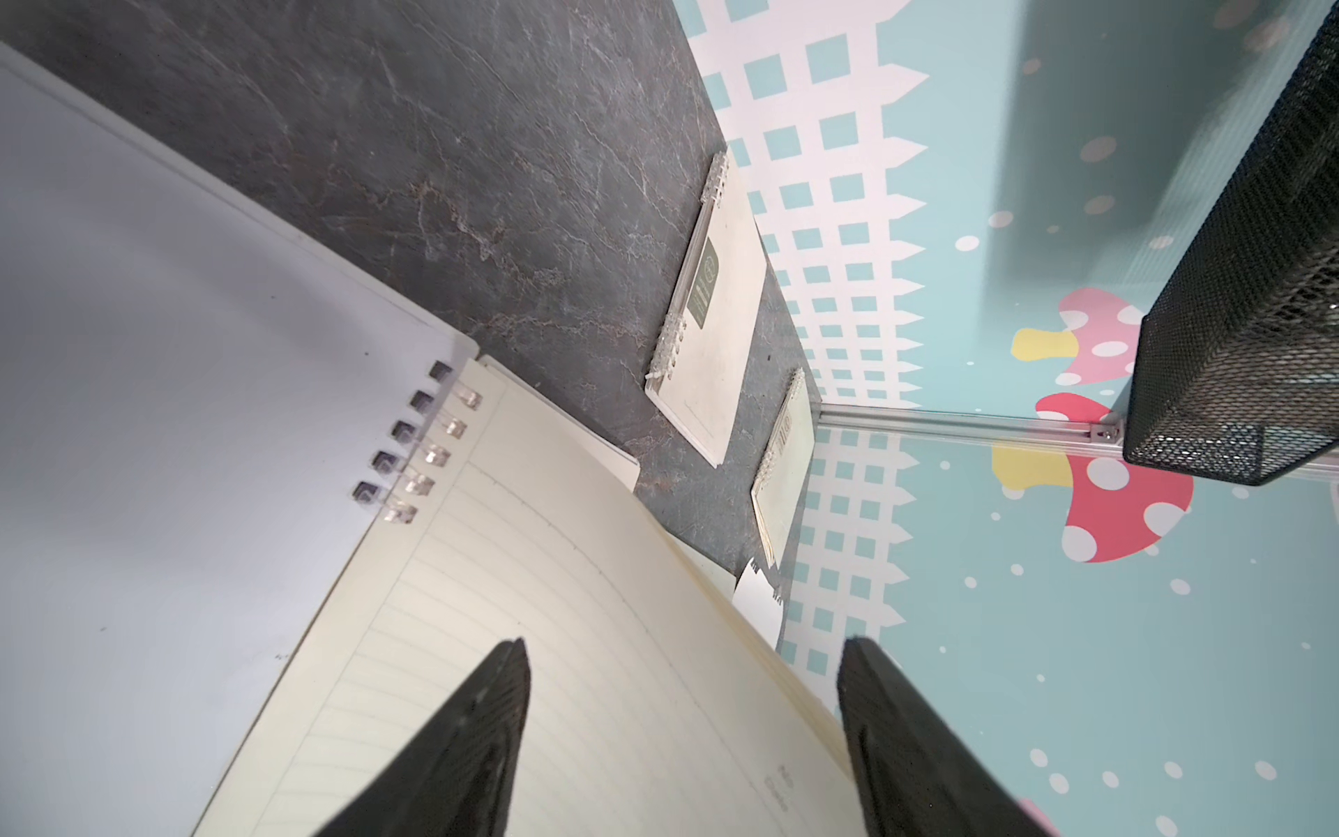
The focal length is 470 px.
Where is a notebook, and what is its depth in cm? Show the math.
Pixel: (694, 379)
Opposite edges: (682, 434), (739, 176)
Apparent size = √((739 − 682)² + (434 − 176)²) = 264 px
Real size ≈ 21.8 cm
Depth = focal length × real size / apparent size = 470 × 21.8 / 264 = 38.8 cm
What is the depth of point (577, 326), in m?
0.26
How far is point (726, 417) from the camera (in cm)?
43.6
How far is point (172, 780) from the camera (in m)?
0.13
